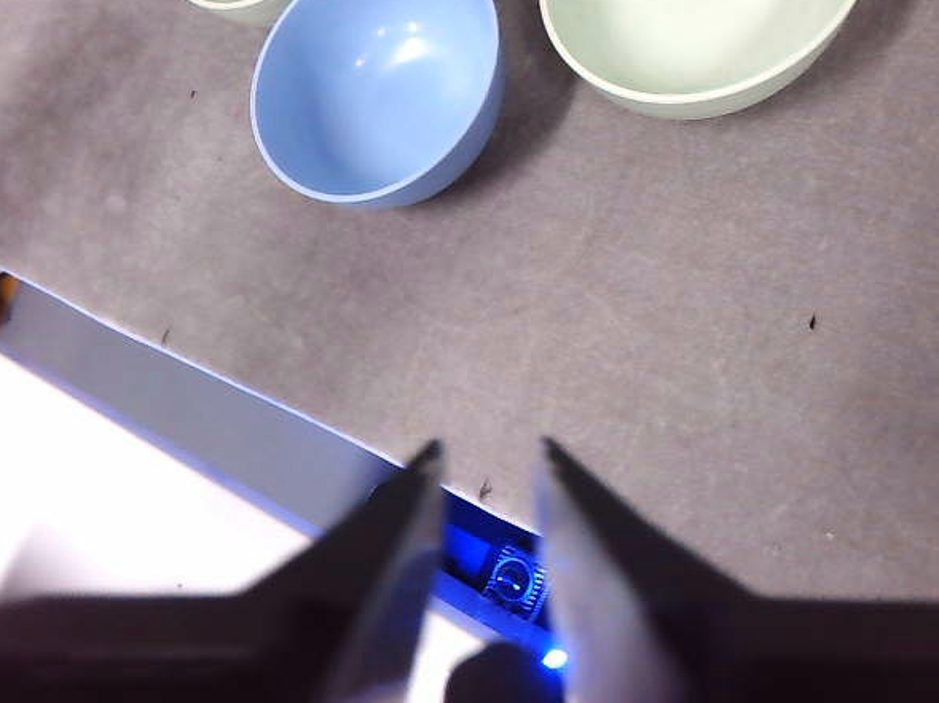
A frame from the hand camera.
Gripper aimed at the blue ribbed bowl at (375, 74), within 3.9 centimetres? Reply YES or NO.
NO
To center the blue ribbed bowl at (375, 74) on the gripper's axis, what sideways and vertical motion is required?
The gripper should go 7 centimetres left and 5 centimetres up.
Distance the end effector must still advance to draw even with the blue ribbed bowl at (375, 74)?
That'd be 32 centimetres.
